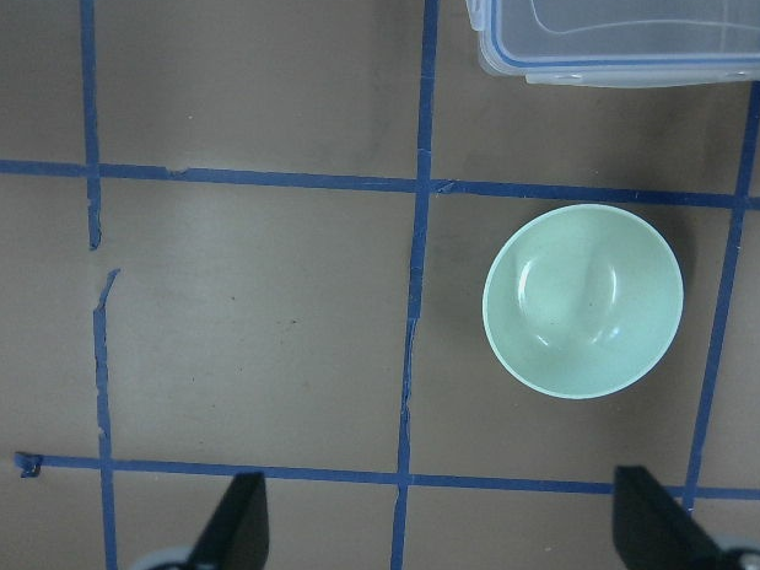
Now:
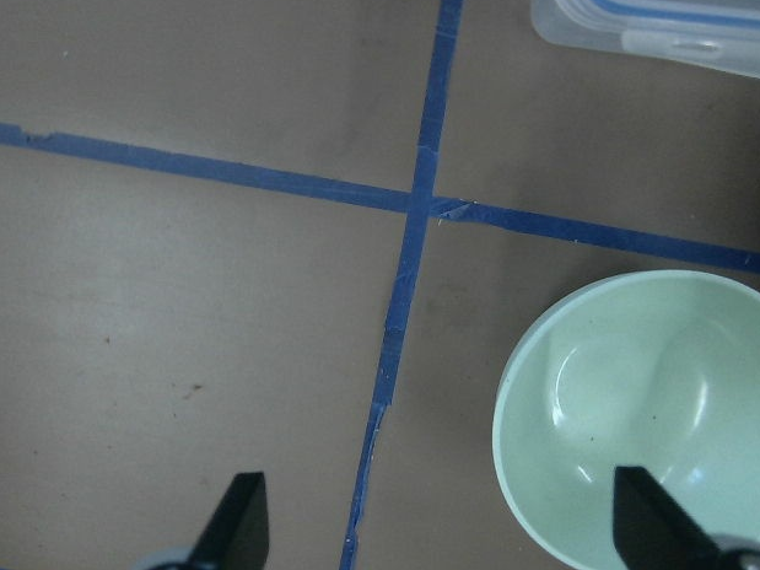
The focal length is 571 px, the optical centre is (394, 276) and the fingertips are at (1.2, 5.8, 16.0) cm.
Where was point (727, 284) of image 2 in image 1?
[614, 210]
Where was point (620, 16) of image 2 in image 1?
[522, 67]
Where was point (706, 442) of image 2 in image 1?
[620, 313]
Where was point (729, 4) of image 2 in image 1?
[583, 54]
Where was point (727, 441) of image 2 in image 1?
[632, 311]
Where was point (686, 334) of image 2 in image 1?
[601, 247]
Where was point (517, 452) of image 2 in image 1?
[502, 334]
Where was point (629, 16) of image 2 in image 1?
[527, 67]
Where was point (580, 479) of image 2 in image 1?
[546, 348]
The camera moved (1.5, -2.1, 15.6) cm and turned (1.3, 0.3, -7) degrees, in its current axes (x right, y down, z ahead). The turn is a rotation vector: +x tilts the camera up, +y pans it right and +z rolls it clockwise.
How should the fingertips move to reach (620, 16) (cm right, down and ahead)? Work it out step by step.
In image 1: (522, 67)
Lens distortion: small
Without the rotation = (522, 67) rotated by (-1.3, -0.3, 7) degrees = (541, 99)
Parallax in y = 99 - 16 = 83 px
Pixels from centre = 99 - 276 = -177 px
Depth = (focal length · move down - pixels from centre · move ahead) / parallax = (571 · (-2.1) - (-177) · 15.6) / 83 = (-1199.1 - (-2761.2)) / 83 = 1562.1 / 83 = 18.8 cm
Right of the camera = (x - centre x) · depth / focal length = (620 - 394) · 18.8 / 571 = 7.4 cm
Down from the camera = (y - centre y) · depth / focal length = (16 - 276) · 18.8 / 571 = -8.6 cm
From the fingertips = (right, down, depth) - fingertips = (7.4, -8.6, 18.8) - (1.2, 5.8, 16.0) = (6.2, -14.4, 2.8) cm
Between the fingers? no
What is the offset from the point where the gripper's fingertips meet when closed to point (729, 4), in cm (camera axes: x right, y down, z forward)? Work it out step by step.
In image 1: (583, 54)
Lens distortion: small
Without the rotation = (583, 54) rotated by (-1.3, -0.3, 7) degrees = (603, 93)
Parallax in x = 603 - 729 = -126 px
Pixels from centre = 603 - 394 = 209 px
Depth = (focal length · move right - pixels from centre · move ahead) / parallax = (571 · 1.5 - 209 · 15.6) / (-126) = (856.5 - 3260.4) / (-126) = -2403.9 / (-126) = 19.1 cm
Right of the camera = (x - centre x) · depth / focal length = (729 - 394) · 19.1 / 571 = 11.2 cm
Down from the camera = (y - centre y) · depth / focal length = (4 - 276) · 19.1 / 571 = -9.1 cm
From the fingertips = (right, down, depth) - fingertips = (11.2, -9.1, 19.1) - (1.2, 5.8, 16.0) = (10.0, -14.9, 3.1) cm
Between the fingers? no
